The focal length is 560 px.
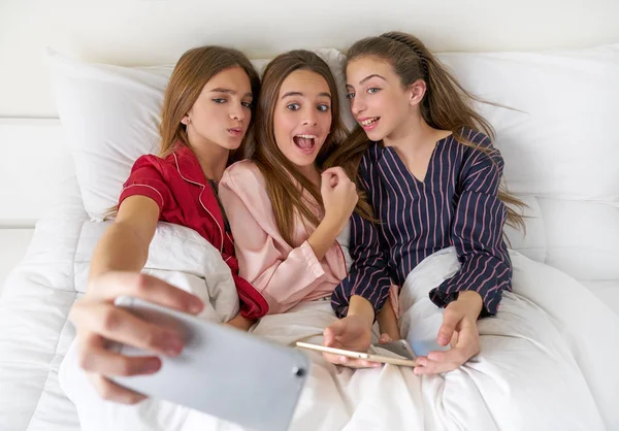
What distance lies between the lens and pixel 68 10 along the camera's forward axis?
1431mm

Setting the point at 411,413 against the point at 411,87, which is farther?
the point at 411,87

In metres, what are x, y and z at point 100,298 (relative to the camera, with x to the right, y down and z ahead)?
(-0.23, 0.09, 0.61)

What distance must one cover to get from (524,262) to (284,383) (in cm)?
91

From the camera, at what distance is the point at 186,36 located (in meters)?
1.47

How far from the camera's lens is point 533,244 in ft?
4.65

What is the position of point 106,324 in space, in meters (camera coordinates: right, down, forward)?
(-0.20, 0.11, 0.56)

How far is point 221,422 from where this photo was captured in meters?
0.86

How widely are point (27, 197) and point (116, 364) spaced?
115cm

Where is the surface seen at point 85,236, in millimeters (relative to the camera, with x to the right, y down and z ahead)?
(-517, 49, 1296)

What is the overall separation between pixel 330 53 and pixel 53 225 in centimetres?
81

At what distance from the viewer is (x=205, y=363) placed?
1.91 ft

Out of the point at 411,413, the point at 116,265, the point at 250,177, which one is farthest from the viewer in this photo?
the point at 250,177

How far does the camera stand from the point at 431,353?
977 millimetres

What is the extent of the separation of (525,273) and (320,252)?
1.57 ft

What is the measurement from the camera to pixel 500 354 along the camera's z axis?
1029 millimetres

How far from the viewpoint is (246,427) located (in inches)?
24.9

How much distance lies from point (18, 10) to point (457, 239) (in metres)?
1.23

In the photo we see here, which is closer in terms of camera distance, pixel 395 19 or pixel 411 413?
pixel 411 413

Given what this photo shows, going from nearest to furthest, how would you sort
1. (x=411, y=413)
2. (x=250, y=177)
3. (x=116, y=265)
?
1. (x=116, y=265)
2. (x=411, y=413)
3. (x=250, y=177)

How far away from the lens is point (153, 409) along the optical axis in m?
0.90

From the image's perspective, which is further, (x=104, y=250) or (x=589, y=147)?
(x=589, y=147)

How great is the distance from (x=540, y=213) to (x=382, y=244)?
427mm
